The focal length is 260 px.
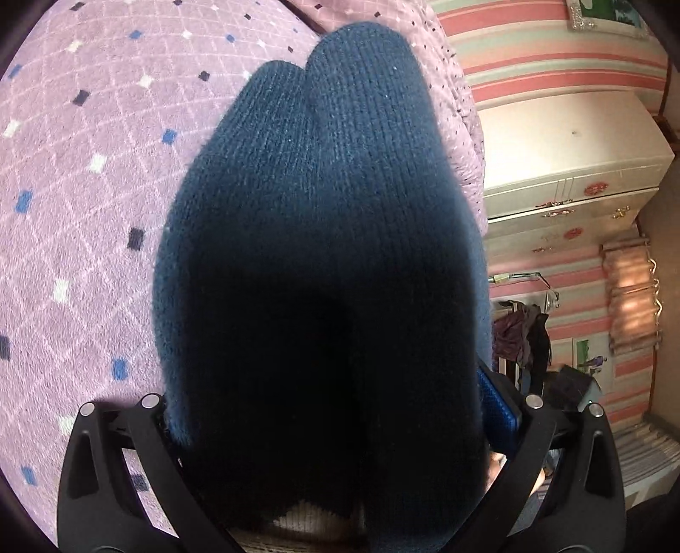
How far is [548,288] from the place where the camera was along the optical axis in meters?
1.96

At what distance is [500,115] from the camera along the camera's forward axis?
116.5 cm

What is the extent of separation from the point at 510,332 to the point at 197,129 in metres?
2.20

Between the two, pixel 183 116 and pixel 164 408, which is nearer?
pixel 164 408

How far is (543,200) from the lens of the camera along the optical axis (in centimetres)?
119.8

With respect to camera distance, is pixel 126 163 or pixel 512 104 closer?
pixel 126 163

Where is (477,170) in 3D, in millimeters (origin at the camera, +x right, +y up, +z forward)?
(379, 281, 613)

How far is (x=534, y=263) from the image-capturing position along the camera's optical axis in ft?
6.92

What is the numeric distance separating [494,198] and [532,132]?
0.50 meters

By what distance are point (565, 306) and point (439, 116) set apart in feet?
8.84

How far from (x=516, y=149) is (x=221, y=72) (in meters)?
1.54

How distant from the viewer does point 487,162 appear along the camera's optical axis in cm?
119.3

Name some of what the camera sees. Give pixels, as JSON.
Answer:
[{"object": "sweater", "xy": [323, 238]}, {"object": "white cabinet", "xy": [565, 162]}]

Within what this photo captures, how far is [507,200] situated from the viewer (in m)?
1.26

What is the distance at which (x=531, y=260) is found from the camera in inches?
82.87

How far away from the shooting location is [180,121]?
91 mm

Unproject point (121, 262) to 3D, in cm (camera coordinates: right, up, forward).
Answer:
(-7.7, 0.4, 6.9)

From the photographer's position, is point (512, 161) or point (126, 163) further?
point (512, 161)
